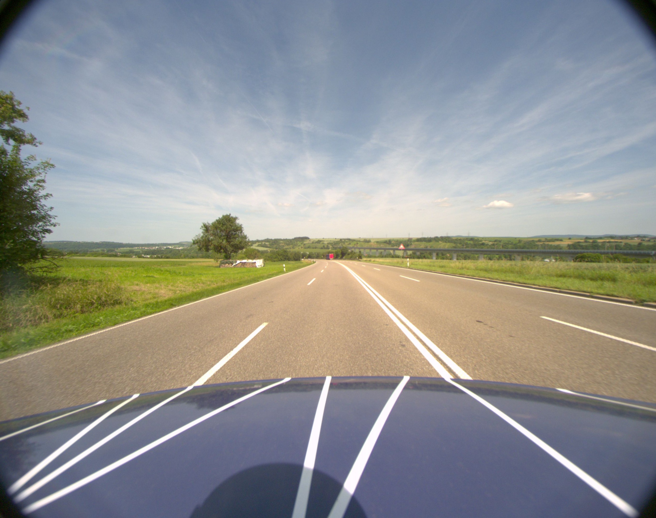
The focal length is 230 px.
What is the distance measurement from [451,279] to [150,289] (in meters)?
17.1

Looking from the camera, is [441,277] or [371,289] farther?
[441,277]

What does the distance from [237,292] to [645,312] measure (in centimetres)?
1453

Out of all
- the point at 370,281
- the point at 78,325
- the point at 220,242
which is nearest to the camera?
the point at 78,325

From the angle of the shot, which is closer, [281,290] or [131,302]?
[131,302]

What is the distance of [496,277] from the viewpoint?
43.3ft

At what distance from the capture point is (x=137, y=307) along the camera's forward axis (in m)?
8.38

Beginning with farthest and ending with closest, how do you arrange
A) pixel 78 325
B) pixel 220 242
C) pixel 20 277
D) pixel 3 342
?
1. pixel 220 242
2. pixel 20 277
3. pixel 78 325
4. pixel 3 342

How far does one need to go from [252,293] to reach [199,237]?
1775 inches

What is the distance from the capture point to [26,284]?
23.2 feet

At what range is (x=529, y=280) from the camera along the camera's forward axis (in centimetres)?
1117

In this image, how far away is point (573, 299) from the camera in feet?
25.2

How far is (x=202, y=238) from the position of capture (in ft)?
149

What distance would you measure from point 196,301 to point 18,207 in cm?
566

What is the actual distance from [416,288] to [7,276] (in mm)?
14172

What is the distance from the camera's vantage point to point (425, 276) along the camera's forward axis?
1694 centimetres

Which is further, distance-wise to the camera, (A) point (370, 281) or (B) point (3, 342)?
(A) point (370, 281)

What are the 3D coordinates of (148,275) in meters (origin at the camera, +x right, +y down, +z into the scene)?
(-14.52, 1.12, 18.51)

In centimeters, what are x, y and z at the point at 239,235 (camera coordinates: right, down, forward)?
(-1949, -575, 4992)

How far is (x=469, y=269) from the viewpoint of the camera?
18.2 meters

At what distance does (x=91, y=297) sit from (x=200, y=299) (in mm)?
3303

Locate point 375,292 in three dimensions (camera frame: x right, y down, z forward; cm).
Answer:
(213, 141, 1056)

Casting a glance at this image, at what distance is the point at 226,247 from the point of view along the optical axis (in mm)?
47512
